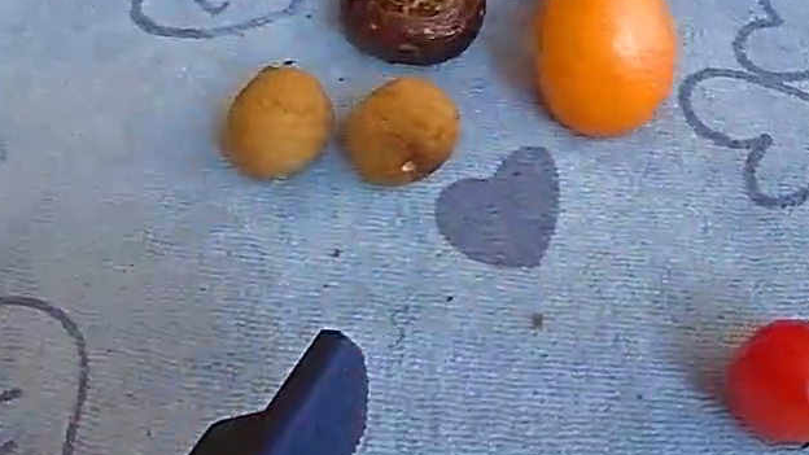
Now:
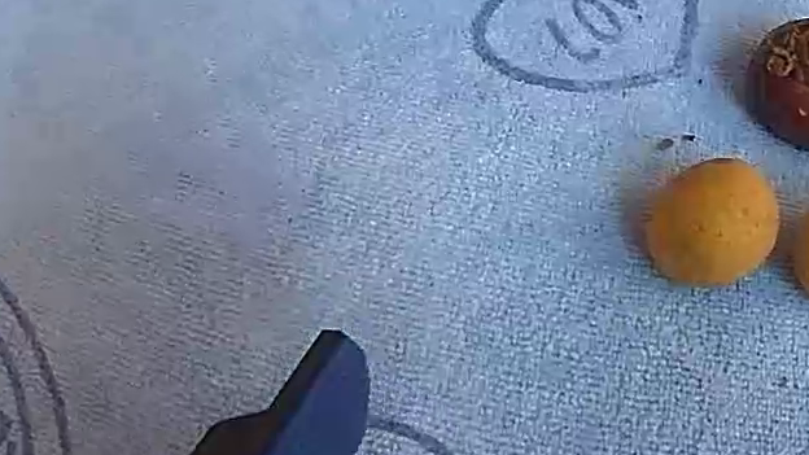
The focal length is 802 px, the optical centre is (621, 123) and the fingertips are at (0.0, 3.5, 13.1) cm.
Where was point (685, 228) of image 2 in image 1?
[236, 129]
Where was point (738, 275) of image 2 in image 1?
[297, 166]
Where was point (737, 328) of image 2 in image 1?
[301, 211]
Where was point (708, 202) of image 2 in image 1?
[253, 106]
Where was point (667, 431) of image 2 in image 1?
[231, 295]
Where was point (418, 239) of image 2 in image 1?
[66, 165]
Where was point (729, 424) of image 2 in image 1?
[284, 289]
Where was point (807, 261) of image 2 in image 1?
[359, 150]
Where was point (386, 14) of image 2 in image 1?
[69, 0]
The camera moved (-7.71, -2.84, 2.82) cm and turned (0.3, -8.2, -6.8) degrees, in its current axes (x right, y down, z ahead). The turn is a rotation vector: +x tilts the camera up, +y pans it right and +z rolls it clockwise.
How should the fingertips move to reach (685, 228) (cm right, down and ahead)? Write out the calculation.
Match in image 1: (236, 129)
Lens distortion: too large to triangulate
Estimated depth ≈ 15.8 cm
Right of the camera = (x - centre x) * depth / focal length = (685 - 621) * 15.8 / 802 = 1.3 cm
Down from the camera = (y - centre y) * depth / focal length = (228 - 123) * 15.8 / 802 = 2.1 cm
Offset = (right, down, depth) - fingertips = (1.3, 2.1, 15.8) - (0.0, 3.5, 13.1) = (1.3, -1.4, 2.7) cm
Between the fingers? no
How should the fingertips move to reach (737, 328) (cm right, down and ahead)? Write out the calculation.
Match in image 1: (301, 211)
Lens distortion: too large to triangulate
Estimated depth ≈ 16.4 cm
Right of the camera = (x - centre x) * depth / focal length = (737 - 621) * 16.4 / 802 = 2.4 cm
Down from the camera = (y - centre y) * depth / focal length = (328 - 123) * 16.4 / 802 = 4.2 cm
Offset = (right, down, depth) - fingertips = (2.4, 4.2, 16.4) - (0.0, 3.5, 13.1) = (2.4, 0.7, 3.3) cm
Between the fingers? no
